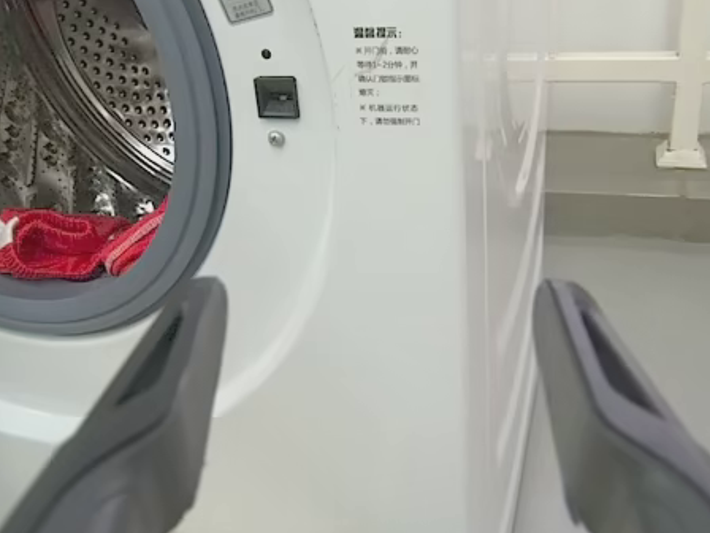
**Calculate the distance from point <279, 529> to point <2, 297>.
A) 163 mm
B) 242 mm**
B

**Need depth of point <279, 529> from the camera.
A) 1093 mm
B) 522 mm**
B

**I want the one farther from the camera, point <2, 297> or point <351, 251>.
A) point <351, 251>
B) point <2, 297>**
B

